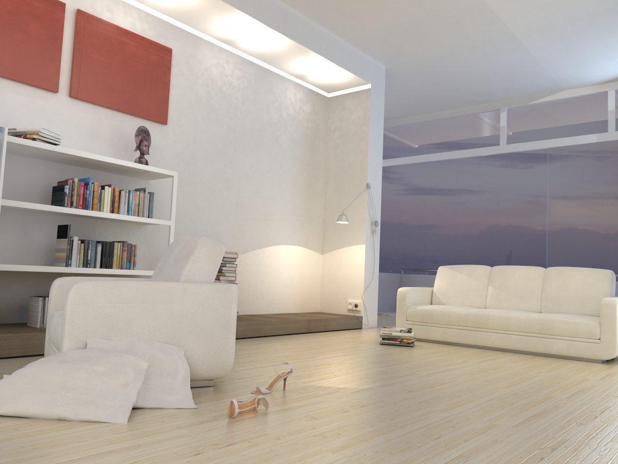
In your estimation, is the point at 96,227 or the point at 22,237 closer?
the point at 22,237

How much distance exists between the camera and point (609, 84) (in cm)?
765

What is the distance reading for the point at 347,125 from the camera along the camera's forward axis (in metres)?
7.33

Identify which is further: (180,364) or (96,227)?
(96,227)

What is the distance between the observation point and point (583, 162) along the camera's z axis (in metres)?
7.80

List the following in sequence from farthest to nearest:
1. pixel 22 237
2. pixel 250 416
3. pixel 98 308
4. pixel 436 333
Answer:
1. pixel 436 333
2. pixel 22 237
3. pixel 98 308
4. pixel 250 416

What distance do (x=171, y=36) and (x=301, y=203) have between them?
262cm

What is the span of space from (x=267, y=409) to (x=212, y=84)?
430 cm

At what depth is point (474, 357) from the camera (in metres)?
4.65

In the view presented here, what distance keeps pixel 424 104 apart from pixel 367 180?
2.66 metres

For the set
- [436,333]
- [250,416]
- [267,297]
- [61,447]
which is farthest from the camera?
[267,297]

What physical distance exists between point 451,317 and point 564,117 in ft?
17.4

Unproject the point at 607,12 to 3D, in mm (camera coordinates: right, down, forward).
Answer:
(3181, -2338, 5705)

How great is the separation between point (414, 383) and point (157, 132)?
11.7 feet

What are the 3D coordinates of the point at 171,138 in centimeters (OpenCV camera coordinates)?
(-141, -97, 551)

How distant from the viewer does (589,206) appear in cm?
770

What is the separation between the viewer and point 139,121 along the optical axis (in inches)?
206

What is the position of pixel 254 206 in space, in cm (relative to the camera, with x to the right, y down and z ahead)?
(-65, -31, 641)

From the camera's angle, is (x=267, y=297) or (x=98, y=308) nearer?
(x=98, y=308)

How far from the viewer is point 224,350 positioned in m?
2.94

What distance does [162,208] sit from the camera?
5.41 meters

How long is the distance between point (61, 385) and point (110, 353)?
248 millimetres

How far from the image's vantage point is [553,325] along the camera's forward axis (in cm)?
489
